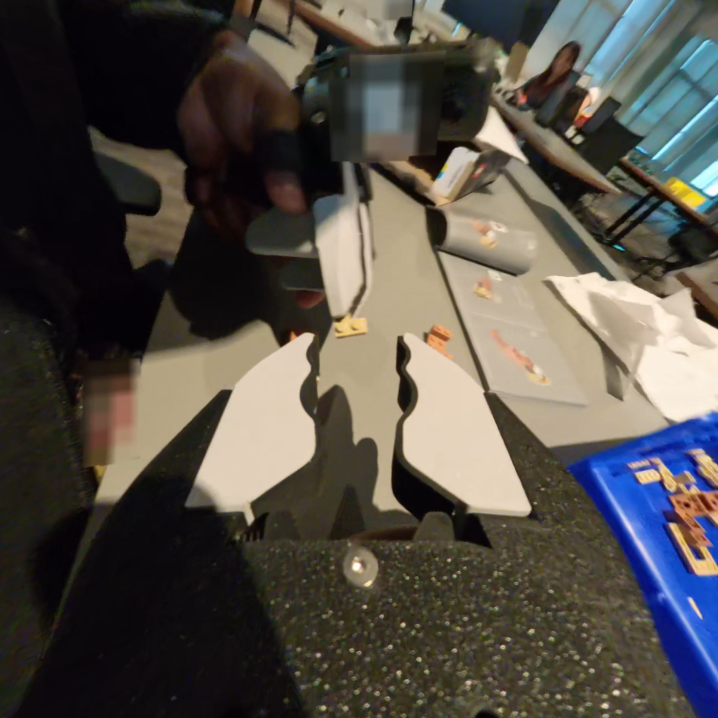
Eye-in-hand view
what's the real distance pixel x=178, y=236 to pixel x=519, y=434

about 59.0 inches

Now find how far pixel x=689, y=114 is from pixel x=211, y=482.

about 323.5 inches

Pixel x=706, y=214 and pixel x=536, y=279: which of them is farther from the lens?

pixel x=706, y=214

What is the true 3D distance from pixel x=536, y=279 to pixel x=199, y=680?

about 19.7 inches

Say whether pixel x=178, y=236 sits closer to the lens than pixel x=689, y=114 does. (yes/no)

yes

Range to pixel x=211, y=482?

about 2.6 inches

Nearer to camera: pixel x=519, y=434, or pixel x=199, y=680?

pixel x=199, y=680

